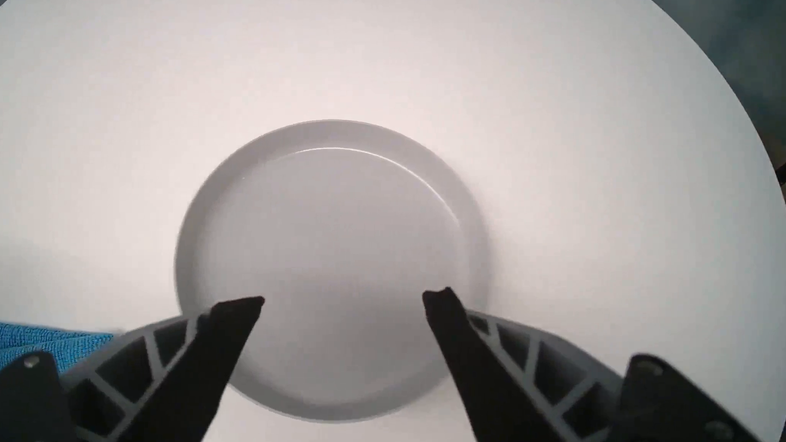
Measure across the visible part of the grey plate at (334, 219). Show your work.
Actual size ≈ 18.6 cm
Edge pixels: (255, 400), (404, 136)
Apparent size = √((404 − 255)² + (400 − 136)²) = 303 px
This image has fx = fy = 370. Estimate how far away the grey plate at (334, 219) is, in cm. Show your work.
Depth = focal length × actual size ÷ apparent size = 370 × 18.6 ÷ 303 = 22.7 cm
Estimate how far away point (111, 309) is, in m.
0.213
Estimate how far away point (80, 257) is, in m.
0.227
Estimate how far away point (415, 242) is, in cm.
23.8
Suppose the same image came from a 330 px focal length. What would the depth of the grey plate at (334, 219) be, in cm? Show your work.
Depth = focal length × actual size ÷ apparent size = 330 × 18.6 ÷ 303 = 20.3 cm
